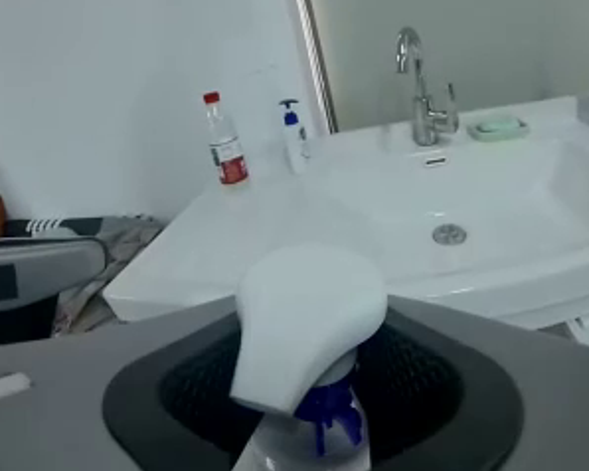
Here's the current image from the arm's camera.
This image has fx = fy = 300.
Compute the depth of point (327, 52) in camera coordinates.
Roughly 72.2 cm.
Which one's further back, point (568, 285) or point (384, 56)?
That's point (384, 56).
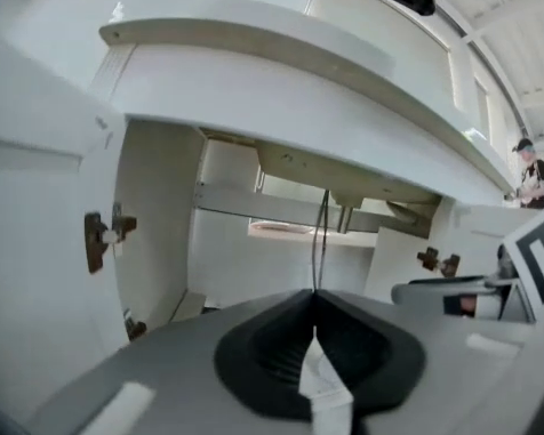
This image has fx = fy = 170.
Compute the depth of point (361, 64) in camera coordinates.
Roughly 12.3 cm.
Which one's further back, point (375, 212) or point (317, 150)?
That's point (375, 212).
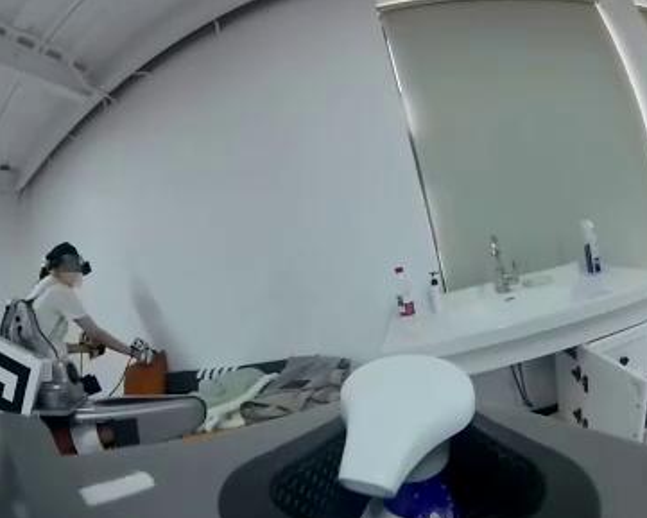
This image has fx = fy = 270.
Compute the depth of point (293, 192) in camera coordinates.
Roughly 132.0 cm.
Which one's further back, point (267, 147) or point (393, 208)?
That's point (267, 147).
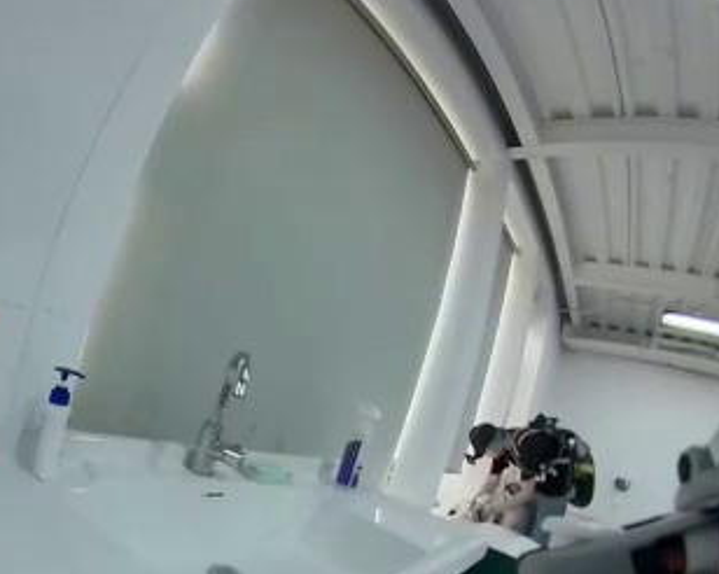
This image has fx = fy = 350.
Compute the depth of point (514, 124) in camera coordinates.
Roughly 198.6 cm.
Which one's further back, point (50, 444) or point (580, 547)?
That's point (50, 444).
